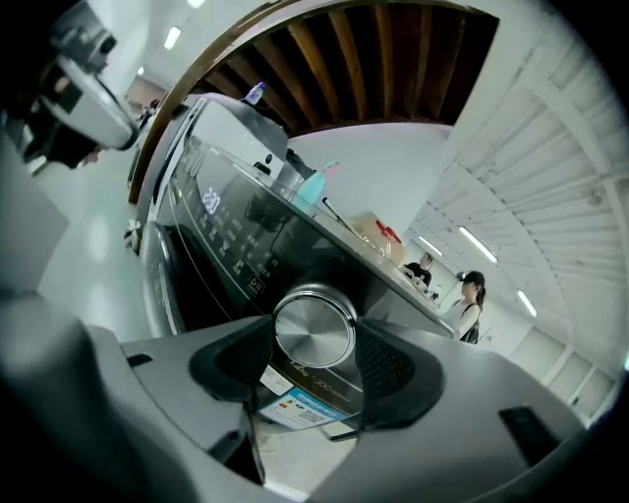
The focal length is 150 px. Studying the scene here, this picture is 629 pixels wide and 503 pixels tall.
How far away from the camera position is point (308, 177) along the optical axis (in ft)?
3.922

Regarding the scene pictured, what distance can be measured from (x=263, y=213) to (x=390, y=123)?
1982 mm

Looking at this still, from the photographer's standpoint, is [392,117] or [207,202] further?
[392,117]

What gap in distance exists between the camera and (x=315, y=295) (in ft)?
0.305

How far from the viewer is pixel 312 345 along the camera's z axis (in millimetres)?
99

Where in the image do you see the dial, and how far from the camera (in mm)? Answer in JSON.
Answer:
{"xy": [315, 330], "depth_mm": 91}

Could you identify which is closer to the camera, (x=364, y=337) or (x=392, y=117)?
(x=364, y=337)

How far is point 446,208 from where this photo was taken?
110.02 inches

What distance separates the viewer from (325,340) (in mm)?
90

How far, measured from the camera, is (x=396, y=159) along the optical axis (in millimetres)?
1377

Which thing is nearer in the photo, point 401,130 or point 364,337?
point 364,337

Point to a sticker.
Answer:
[292, 402]

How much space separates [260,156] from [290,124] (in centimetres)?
137.6

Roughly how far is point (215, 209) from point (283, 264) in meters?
0.109

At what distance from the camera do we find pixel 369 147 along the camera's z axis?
1408 mm

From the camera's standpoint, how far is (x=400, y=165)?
1.387 meters

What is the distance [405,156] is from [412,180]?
0.912ft

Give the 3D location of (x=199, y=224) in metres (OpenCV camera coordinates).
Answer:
(-0.147, -0.030, 0.160)

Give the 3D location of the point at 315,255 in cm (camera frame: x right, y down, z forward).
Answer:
(0.1, 0.6, 11.2)
